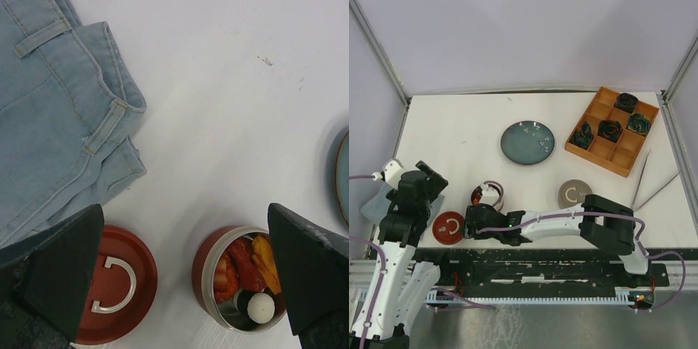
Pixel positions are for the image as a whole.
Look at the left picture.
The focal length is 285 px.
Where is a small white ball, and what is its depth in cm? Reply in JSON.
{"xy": [260, 307], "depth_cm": 30.5}
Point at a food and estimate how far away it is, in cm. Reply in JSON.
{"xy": [242, 258], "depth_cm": 31.8}
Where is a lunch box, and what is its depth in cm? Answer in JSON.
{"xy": [202, 276], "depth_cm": 30.0}
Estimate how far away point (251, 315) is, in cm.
30.6
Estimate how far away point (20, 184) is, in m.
0.255
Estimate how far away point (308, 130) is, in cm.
43.0
